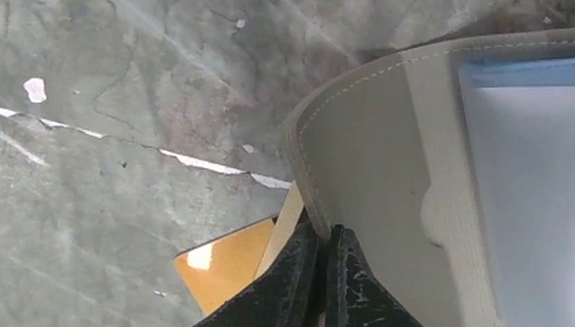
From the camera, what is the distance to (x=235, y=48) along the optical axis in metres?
0.17

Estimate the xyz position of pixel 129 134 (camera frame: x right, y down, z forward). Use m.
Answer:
(-0.045, -0.008, 0.178)

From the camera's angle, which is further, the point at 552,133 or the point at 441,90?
the point at 441,90

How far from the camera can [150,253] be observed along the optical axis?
7.59 inches

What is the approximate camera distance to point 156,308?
201 mm

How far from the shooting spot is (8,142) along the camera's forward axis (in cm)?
18.0

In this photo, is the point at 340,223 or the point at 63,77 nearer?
the point at 340,223

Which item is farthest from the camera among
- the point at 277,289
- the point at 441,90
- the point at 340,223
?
the point at 441,90

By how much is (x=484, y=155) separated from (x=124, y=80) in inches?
4.09

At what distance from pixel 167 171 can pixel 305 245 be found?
0.234 ft

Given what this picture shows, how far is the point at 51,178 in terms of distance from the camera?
0.18 m

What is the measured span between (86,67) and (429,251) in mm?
114

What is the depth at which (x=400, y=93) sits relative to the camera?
6.61 inches

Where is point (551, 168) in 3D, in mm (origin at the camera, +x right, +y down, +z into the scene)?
(70, 1, 150)

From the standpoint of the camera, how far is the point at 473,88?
159 mm

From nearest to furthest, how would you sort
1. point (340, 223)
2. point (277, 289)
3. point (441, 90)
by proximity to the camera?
1. point (277, 289)
2. point (340, 223)
3. point (441, 90)

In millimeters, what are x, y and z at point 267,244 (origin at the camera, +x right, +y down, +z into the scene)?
(-6, 26, 191)

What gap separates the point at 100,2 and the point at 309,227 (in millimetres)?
84

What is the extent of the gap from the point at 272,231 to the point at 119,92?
0.202ft

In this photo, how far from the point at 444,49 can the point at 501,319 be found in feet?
0.30

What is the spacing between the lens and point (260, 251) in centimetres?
19.2

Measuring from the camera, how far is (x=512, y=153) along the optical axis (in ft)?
0.52

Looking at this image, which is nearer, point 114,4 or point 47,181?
point 114,4
